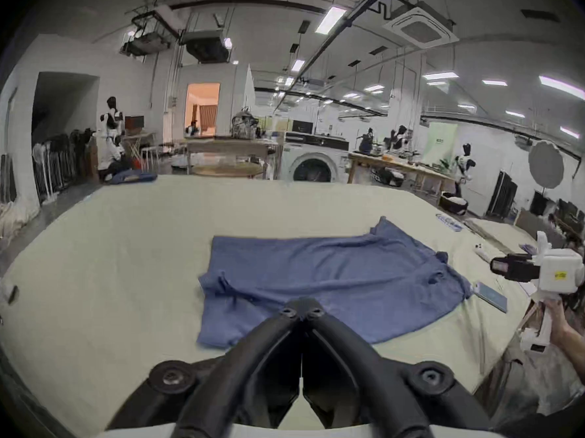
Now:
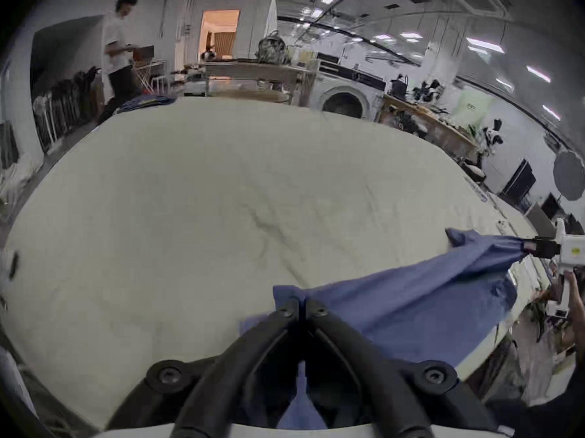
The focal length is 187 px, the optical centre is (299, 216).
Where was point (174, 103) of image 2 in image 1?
[156, 181]
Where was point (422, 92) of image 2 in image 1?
[392, 140]
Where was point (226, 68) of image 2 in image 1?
[204, 145]
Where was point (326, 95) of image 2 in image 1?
[296, 163]
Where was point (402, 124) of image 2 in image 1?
[379, 176]
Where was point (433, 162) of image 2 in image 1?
[400, 209]
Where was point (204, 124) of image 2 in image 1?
[176, 205]
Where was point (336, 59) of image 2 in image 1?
[311, 124]
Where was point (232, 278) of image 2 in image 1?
[181, 336]
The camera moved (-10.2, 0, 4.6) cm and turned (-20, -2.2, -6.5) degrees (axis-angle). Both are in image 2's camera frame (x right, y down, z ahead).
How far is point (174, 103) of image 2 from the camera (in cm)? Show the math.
Same point in image 1: (156, 181)
Lens distortion: too large to triangulate
Estimated depth ~ 61.0 cm
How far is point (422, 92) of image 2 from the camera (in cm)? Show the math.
Same point in image 1: (392, 140)
Lens distortion: too large to triangulate
Estimated depth ~ 325.4 cm
